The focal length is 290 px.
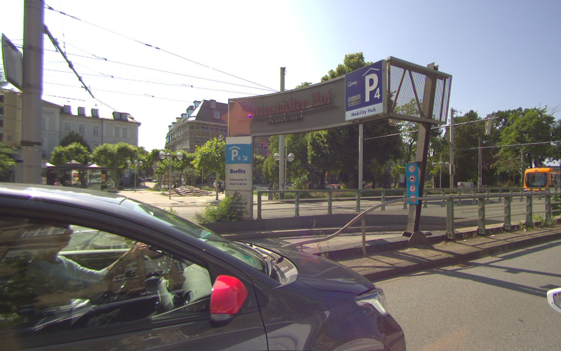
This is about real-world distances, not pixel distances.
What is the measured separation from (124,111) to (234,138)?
6625 cm

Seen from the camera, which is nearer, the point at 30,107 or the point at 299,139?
the point at 30,107

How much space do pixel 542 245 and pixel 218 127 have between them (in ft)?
242

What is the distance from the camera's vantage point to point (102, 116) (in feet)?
201

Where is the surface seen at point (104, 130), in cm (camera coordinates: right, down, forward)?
(-3816, -984, 6175)

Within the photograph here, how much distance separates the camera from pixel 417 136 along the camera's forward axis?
687 centimetres

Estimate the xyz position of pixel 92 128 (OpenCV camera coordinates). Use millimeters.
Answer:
(-40268, -9954, 60875)

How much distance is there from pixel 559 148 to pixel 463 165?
28.3m

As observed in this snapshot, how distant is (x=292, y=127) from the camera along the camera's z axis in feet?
26.9

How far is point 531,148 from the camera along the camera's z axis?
53560mm

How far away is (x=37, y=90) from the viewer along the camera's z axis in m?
6.45

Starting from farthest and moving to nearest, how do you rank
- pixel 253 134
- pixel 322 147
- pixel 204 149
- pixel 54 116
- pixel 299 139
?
pixel 54 116, pixel 299 139, pixel 322 147, pixel 204 149, pixel 253 134

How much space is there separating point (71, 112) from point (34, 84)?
6506 centimetres

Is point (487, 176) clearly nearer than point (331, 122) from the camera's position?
No

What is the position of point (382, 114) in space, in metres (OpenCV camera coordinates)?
(2.17, -1.32, 6.25)

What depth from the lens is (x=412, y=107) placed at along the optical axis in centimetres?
645

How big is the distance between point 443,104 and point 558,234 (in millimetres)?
5715

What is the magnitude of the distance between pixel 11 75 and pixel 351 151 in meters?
27.3

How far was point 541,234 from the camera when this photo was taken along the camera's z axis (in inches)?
324

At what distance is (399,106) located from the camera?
6269 millimetres

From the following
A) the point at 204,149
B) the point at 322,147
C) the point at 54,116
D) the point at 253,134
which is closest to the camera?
the point at 253,134

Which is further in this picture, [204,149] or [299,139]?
[299,139]

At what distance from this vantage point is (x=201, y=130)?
239ft
